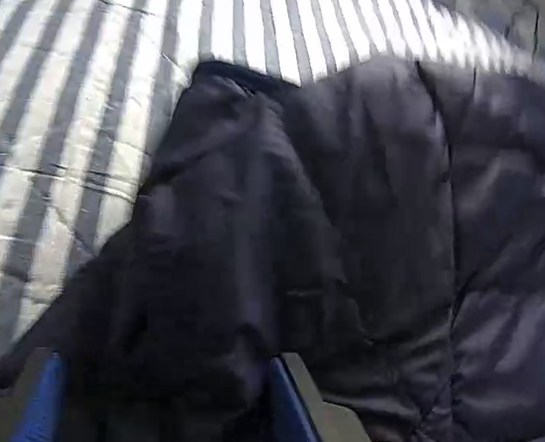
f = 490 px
Prompt: Depth estimate for the point at [316, 122], please. (in mm) Digits only.
Response: 185

Prompt: Estimate the distance from the camera to the point at [506, 138]. (in mm) Digits only.
Response: 203

Prompt: Tell me the distance from the camera to the point at [228, 168]. (in mm) Digits only.
Response: 163

Prompt: Judging from the image, how far is the point at [506, 138] from the point at [168, 27]? (in mm) Digits only.
Response: 209

Prompt: What's the depth of the point at [409, 225] in this frame? (in mm) Digits only.
Response: 177

Prompt: Need the camera-distance difference: the point at [168, 27] minus the point at [279, 134]. (in mm) Digits only.
Response: 109

